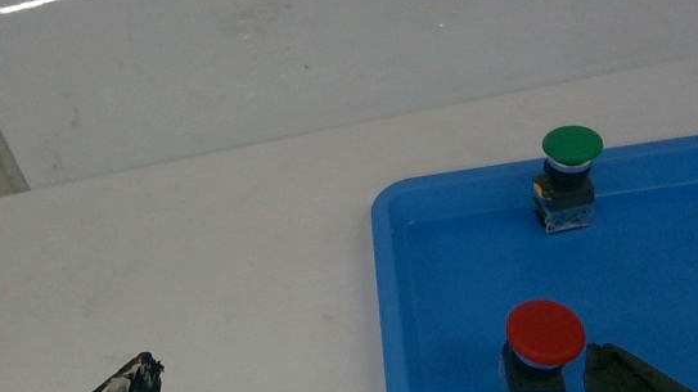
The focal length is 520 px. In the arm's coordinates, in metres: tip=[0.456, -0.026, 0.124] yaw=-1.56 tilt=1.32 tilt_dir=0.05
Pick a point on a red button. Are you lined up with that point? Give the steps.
Red button: pixel (545, 352)
Where the gripper would land, going straight down: below the picture
Gap right in the picture ≈ 0.072 m
Gap up in the picture ≈ 0.086 m
Picture right, in the arm's axes = (cos(yaw), sin(yaw)) = (cos(-1.56), sin(-1.56)) = (0.011, -1.000)
Picture up, in the arm's axes = (-sin(yaw), cos(yaw)) = (1.000, 0.011)
Move = gap right * picture right + gap up * picture up = 0.072 * (0.011, -1.000) + 0.086 * (1.000, 0.011) = (0.087, -0.071) m
Goal = tip + move = (0.456, -0.026) + (0.087, -0.071) = (0.543, -0.097) m
Distance to move = sqrt(0.087^2 + (-0.071)^2) = 0.112 m
Lined up (within 0.02 m)? 0.112 >= 0.02, so no
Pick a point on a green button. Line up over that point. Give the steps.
Green button: pixel (571, 174)
Where the gripper would land, going straight down: below the picture
Gap right in the picture ≈ 0.132 m
Gap up in the picture ≈ 0.228 m
Picture right, in the arm's axes = (cos(yaw), sin(yaw)) = (cos(-1.56), sin(-1.56)) = (0.011, -1.000)
Picture up, in the arm's axes = (-sin(yaw), cos(yaw)) = (1.000, 0.011)
Move = gap right * picture right + gap up * picture up = 0.132 * (0.011, -1.000) + 0.228 * (1.000, 0.011) = (0.229, -0.129) m
Goal = tip + move = (0.456, -0.026) + (0.229, -0.129) = (0.685, -0.155) m
Distance to move = sqrt(0.229^2 + (-0.129)^2) = 0.263 m
Lined up before the move (within 0.02 m)? 0.263 >= 0.02, so no
